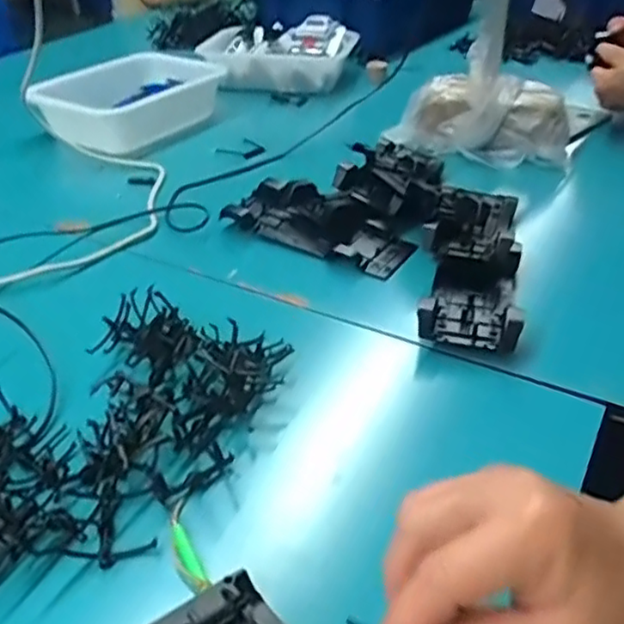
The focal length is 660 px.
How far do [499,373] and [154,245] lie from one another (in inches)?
14.19

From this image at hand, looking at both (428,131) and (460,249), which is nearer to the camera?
(460,249)

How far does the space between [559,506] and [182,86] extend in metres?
0.87

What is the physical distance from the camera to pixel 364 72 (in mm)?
1055

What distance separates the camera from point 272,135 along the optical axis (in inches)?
39.41

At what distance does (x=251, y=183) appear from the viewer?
2.406 ft

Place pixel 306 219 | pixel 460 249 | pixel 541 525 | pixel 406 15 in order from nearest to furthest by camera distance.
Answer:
pixel 541 525 < pixel 460 249 < pixel 306 219 < pixel 406 15

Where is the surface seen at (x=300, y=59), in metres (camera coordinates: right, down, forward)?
(-0.018, -0.389, 1.014)

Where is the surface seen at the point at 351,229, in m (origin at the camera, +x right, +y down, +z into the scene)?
(0.039, -0.082, 0.657)

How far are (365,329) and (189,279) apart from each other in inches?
6.83

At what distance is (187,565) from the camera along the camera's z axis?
37.7cm

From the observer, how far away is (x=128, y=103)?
96.7cm

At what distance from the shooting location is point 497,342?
19.75 inches

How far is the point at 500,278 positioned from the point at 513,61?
740mm

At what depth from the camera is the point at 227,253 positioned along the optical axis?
2.078ft

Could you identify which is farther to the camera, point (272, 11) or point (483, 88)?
point (272, 11)

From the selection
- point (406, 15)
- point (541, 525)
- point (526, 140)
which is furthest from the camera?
point (406, 15)

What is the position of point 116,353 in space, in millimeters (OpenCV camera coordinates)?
(-155, 33, 523)

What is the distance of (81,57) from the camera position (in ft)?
5.45

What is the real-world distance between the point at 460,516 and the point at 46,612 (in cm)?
26.2

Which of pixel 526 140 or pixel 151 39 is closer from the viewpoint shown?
pixel 526 140

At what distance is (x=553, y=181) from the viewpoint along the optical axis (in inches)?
31.70
